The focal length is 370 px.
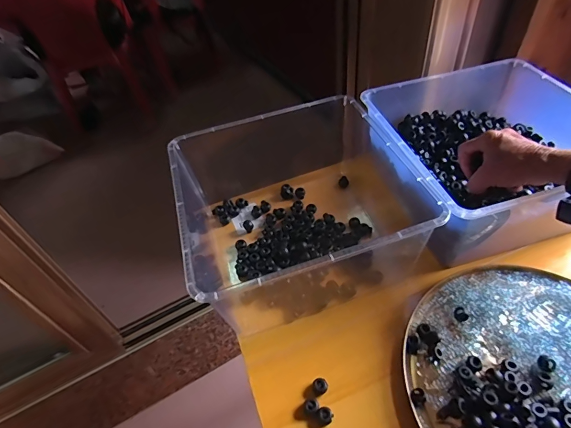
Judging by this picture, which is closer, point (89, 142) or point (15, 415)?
point (15, 415)

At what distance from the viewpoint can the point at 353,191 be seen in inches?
25.32

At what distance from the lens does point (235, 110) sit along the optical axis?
4.959 ft

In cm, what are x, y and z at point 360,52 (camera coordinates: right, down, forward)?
(16.2, -34.7, 77.7)

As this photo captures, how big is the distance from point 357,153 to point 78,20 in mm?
1461

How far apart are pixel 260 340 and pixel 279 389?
0.214ft

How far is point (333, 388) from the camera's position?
423 millimetres

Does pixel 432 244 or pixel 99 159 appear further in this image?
pixel 99 159

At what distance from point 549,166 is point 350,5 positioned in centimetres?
52.9

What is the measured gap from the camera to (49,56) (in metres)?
1.578

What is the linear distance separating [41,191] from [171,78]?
2.710ft

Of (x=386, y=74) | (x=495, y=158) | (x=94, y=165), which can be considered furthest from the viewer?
(x=94, y=165)

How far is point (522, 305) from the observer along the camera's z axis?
1.495ft

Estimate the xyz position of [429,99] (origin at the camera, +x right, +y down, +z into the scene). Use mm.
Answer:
(260, -206, 645)

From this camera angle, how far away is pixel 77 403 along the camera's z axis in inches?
36.81

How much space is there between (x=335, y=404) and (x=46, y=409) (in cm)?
88.1

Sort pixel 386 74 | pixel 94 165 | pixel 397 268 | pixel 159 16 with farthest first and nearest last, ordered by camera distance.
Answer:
pixel 159 16
pixel 94 165
pixel 386 74
pixel 397 268

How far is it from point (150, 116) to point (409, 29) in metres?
1.406

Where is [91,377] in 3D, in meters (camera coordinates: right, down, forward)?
(-0.490, 0.415, 0.957)

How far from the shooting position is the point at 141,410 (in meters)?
0.912

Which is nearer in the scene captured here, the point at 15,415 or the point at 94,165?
the point at 15,415

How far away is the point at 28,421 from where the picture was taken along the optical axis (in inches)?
36.60

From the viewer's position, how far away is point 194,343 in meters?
1.024
